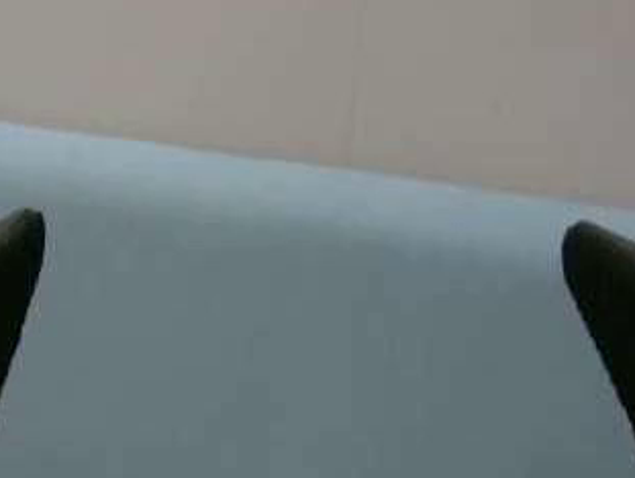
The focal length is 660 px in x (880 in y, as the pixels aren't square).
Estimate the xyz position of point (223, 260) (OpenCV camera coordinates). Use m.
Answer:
(-0.096, 0.016, 0.667)

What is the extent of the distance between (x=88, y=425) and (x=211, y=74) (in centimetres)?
31.7

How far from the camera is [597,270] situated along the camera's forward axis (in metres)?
0.120

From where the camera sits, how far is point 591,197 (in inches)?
30.94

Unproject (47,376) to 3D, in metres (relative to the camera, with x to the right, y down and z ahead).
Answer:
(-0.288, 0.111, 0.682)

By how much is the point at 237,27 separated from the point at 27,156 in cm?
24.6

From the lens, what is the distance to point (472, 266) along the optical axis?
0.694 meters

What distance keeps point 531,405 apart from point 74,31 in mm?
573

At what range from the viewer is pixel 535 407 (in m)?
0.726

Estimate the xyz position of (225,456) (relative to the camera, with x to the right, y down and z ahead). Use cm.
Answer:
(-10.1, 17.8, 71.9)

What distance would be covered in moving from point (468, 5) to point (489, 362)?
0.284 meters

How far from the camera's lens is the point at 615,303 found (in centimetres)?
11.5

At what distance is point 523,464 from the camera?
740mm

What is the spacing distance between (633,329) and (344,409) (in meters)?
0.621

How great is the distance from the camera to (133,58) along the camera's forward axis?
2.317 feet

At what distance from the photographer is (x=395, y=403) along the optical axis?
71.9cm

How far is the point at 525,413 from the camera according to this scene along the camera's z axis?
28.63 inches

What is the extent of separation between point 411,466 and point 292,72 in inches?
13.62
